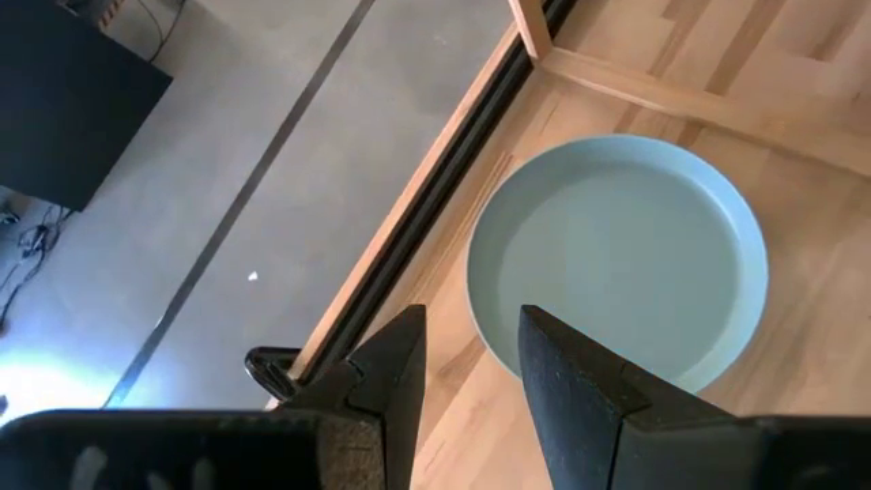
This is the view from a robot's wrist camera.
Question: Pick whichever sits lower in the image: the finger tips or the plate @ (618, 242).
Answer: the finger tips

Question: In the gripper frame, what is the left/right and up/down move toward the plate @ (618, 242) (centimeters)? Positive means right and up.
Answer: 11.4, -4.5

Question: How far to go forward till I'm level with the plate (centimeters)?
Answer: 19.2

